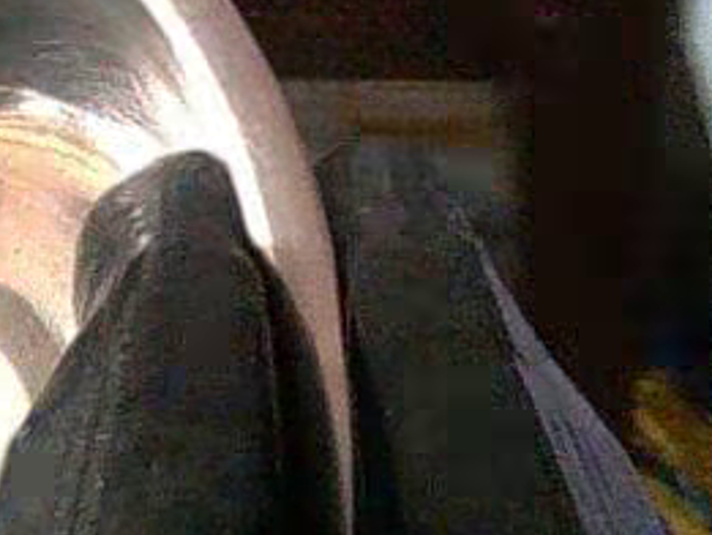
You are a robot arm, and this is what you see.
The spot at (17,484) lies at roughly 64 mm from the camera.
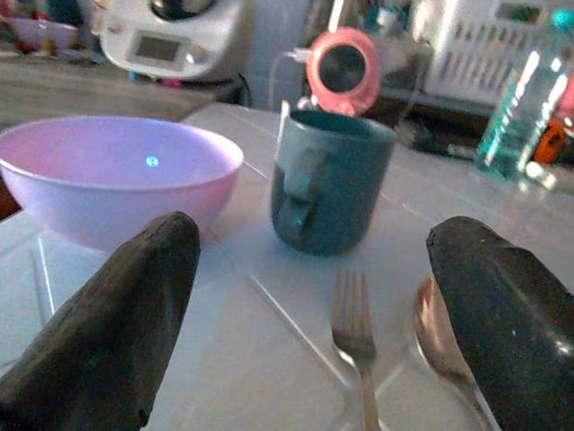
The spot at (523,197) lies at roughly 462 mm from the camera.
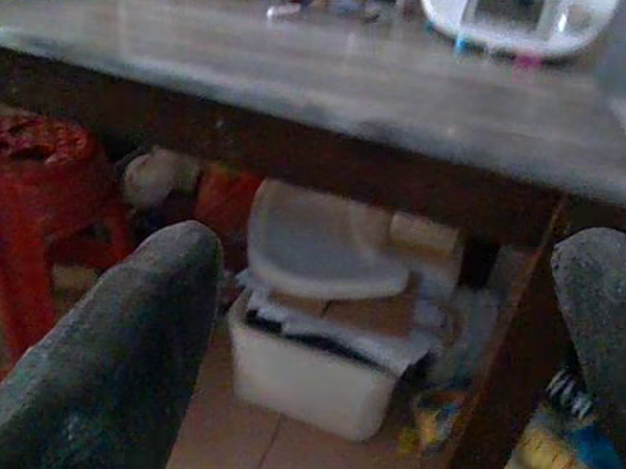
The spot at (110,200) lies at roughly 877 mm from the camera.
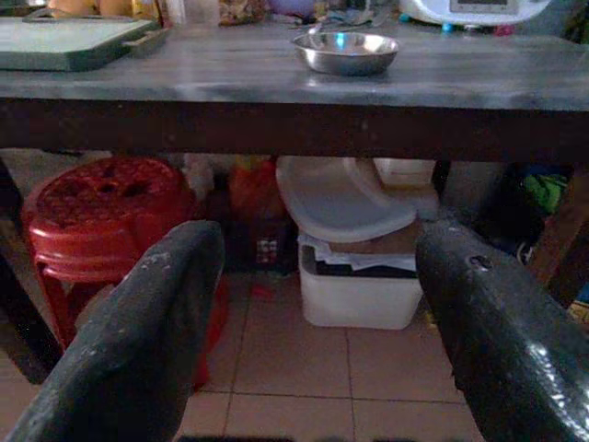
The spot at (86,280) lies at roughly 617 mm from the camera.
